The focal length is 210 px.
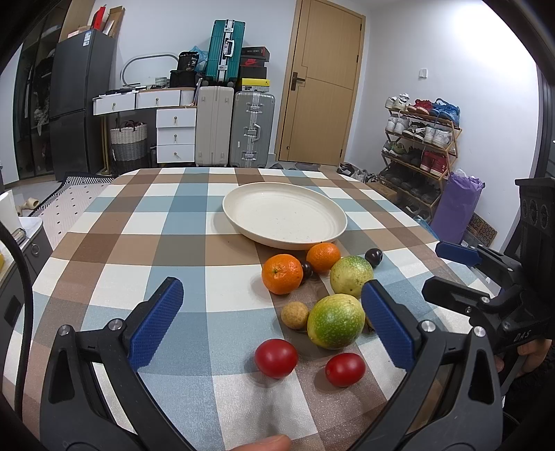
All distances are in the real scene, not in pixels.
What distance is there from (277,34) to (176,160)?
67.81 inches

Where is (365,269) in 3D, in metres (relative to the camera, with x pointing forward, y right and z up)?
(0.206, 0.099, -0.055)

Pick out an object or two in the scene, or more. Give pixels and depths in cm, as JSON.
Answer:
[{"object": "empty cream plate", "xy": [284, 215], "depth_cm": 38.0}, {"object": "shoe rack", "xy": [420, 139], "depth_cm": 131.4}, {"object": "door", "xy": [323, 80], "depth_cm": 211.7}, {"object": "small tan fruit", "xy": [294, 315], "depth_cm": 17.8}]

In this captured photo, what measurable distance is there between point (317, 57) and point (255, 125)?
1218 mm

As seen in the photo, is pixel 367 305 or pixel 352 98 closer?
pixel 367 305

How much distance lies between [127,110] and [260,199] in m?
1.787

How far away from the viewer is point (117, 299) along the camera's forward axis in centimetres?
17.3

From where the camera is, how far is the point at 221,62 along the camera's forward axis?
1441 millimetres

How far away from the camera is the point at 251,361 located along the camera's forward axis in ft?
0.499

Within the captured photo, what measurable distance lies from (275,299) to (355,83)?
286.0cm

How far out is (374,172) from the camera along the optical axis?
231.5cm

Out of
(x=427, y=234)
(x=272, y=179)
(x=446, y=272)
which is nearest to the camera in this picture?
(x=446, y=272)

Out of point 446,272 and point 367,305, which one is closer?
point 367,305

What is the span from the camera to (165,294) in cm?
8.5

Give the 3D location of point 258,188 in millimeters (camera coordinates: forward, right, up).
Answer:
(430, -27, 60)

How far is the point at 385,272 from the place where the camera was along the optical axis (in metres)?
0.278

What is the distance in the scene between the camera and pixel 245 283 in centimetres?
23.6

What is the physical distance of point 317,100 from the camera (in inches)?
89.58
